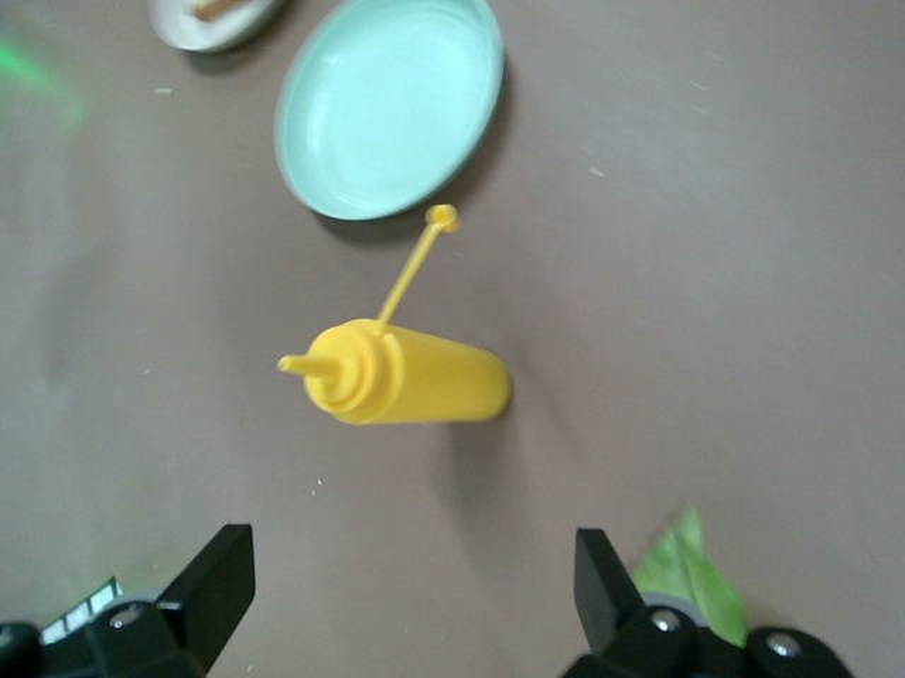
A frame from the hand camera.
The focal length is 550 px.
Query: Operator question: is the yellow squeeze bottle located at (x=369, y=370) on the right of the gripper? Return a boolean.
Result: false
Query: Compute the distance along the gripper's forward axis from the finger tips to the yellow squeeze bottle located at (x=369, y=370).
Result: The yellow squeeze bottle located at (x=369, y=370): 0.067m.
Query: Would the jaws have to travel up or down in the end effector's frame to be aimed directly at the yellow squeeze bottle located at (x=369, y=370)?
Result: You'd move up.
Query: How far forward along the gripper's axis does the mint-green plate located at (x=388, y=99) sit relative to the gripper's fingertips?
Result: 0.302m more.
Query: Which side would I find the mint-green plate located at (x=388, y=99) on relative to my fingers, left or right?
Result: Left!
